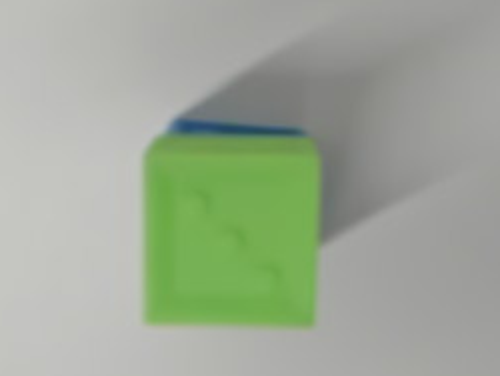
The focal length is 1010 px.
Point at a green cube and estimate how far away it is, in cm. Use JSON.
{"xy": [231, 201], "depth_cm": 30.6}
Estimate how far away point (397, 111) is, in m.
0.400
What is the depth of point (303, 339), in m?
0.427
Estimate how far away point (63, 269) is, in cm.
41.9
